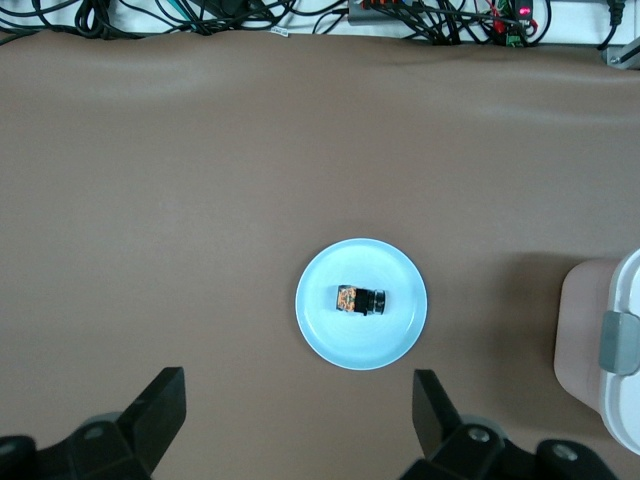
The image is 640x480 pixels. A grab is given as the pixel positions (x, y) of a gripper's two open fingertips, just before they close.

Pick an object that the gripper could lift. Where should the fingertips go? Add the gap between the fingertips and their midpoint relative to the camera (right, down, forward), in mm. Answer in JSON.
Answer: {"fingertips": [[357, 318], [362, 280]], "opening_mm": 55, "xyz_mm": [53, 80, 560]}

